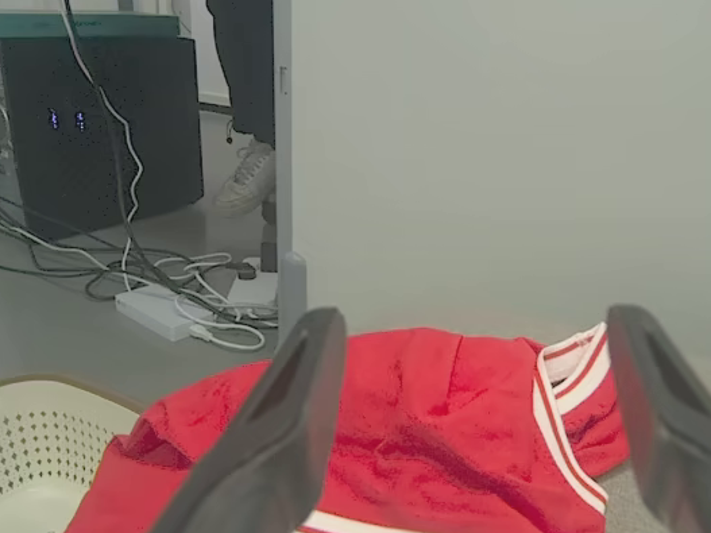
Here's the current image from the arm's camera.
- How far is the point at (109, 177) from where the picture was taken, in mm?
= 1665
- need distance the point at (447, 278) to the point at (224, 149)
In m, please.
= 1.383
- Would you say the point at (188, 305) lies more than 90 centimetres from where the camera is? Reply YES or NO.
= YES
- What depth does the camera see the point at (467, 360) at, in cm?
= 36.1
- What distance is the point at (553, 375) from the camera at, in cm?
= 38.7
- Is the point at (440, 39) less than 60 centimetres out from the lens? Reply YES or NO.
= NO
